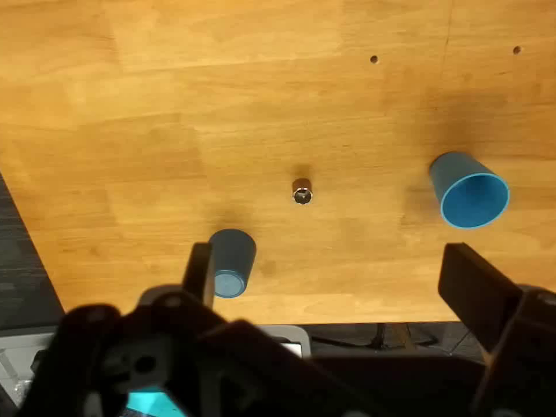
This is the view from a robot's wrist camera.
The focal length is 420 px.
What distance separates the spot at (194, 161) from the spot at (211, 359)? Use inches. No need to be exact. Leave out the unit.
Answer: 20
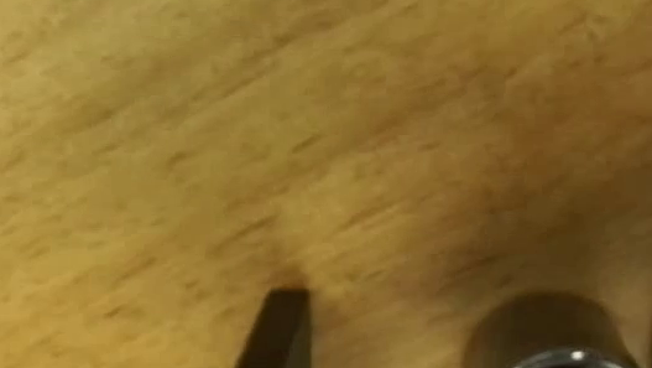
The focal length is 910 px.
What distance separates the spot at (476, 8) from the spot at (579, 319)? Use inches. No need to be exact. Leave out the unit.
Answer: 2
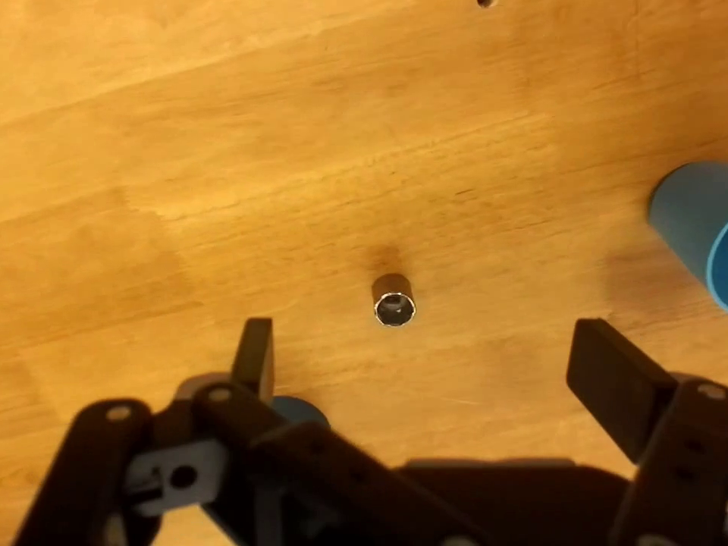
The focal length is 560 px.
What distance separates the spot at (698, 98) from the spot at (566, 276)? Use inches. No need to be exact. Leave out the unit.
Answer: 5
